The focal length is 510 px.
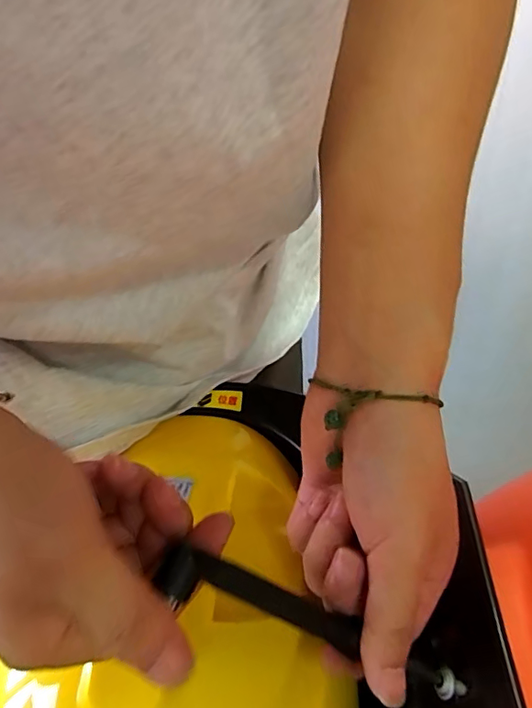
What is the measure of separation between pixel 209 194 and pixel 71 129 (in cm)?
5.7

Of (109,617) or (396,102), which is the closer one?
(109,617)

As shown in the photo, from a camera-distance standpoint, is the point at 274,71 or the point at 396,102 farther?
the point at 396,102

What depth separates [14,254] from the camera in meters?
0.172

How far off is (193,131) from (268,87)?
32 millimetres

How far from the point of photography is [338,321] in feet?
0.763

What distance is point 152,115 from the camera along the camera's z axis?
0.153m

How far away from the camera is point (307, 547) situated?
233mm

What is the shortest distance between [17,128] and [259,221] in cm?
10.9

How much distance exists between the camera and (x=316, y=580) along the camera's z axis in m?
0.224

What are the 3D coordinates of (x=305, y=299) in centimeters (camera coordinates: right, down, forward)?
(3.7, -5.1, 47.8)

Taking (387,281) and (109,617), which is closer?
(109,617)

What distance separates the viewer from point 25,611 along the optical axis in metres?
0.153

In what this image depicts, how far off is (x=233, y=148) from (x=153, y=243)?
49mm

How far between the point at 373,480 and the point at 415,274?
0.086 metres

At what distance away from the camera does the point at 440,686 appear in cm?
23.3

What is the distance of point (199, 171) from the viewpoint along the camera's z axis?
0.178 meters

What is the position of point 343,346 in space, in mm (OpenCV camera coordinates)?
(34, -3, 227)

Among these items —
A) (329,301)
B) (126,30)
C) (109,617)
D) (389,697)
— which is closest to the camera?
(126,30)

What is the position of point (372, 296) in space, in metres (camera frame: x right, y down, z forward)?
(0.046, -0.025, 0.220)

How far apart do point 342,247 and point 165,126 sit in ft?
0.340

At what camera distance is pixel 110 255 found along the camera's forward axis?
195mm

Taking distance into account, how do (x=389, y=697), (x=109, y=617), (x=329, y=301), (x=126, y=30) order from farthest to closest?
(x=329, y=301) → (x=389, y=697) → (x=109, y=617) → (x=126, y=30)
